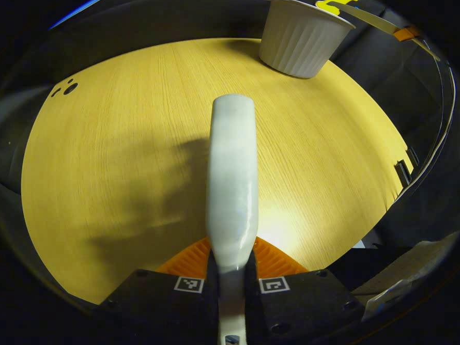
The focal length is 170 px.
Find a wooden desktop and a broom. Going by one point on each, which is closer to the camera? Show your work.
Wooden desktop: pixel (116, 143), depth: about 21.7 cm
Broom: pixel (232, 179), depth: about 10.5 cm
Comparison: 10.5 < 21.7
Closer: broom
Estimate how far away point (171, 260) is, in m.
0.092
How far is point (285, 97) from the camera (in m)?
0.305
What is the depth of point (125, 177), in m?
0.200
